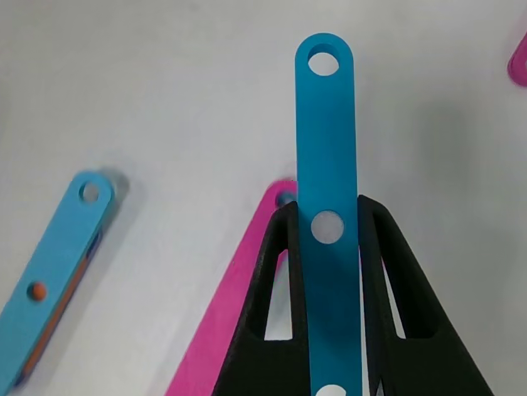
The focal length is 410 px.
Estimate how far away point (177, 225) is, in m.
0.187
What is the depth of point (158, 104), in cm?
19.0
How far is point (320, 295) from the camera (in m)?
0.128
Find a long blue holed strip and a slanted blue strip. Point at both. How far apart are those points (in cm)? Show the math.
Long blue holed strip: pixel (325, 92), depth ≈ 12.9 cm
Slanted blue strip: pixel (65, 244), depth ≈ 17.8 cm
Gap in the image plane ≈ 12.1 cm
Depth gap = 17.8 − 12.9 = 4.9 cm
Distance = √(gap in the image plane² + depth gap²) = √(12.1² + 4.9²) = 13.1 cm
